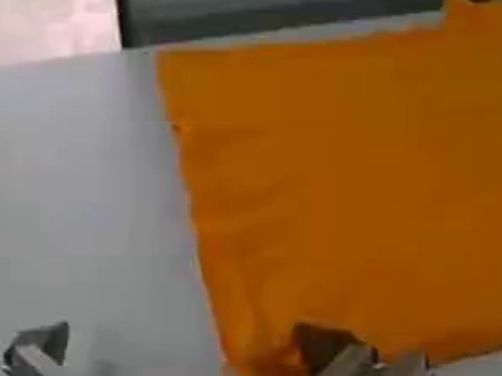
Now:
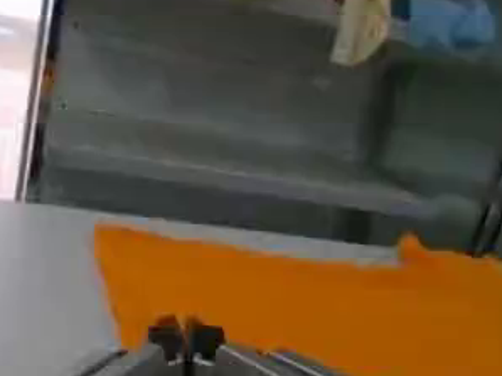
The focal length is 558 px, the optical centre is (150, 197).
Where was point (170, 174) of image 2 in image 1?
[253, 2]
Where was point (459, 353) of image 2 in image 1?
[463, 81]
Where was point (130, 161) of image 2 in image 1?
[211, 0]
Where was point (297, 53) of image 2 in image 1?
out of view
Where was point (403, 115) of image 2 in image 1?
out of view
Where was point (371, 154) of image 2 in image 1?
out of view
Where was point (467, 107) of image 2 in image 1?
out of view
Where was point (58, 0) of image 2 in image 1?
out of view
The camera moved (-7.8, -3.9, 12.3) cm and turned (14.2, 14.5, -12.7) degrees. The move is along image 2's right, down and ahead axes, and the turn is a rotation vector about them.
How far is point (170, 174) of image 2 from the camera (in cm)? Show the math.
Same point in image 1: (253, 2)
Lens distortion: small
Corrected for the turn = (253, 2) rotated by (-14.2, -14.5, 12.7) degrees = (132, 160)
Parallax in x = 132 - 170 = -38 px
Pixels from centre = 132 - 150 = -18 px
Depth = (focal length × move right - pixels from centre × move ahead) / parallax = (558 × (-7.8) - (-18) × 12.3) / (-38) = (-4352.4 - (-221.4)) / (-38) = -4131 / (-38) = 108.7 cm
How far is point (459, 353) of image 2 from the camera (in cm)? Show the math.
Same point in image 1: (463, 81)
Lens distortion: small
Corrected for the turn = (463, 81) rotated by (-14.2, -14.5, 12.7) degrees = (297, 274)
Parallax in x = 297 - 459 = -162 px
Pixels from centre = 297 - 150 = 147 px
Depth = (focal length × move right - pixels from centre × move ahead) / parallax = (558 × (-7.8) - 147 × 12.3) / (-162) = (-4352.4 - 1808.1) / (-162) = -6160.5 / (-162) = 38.0 cm
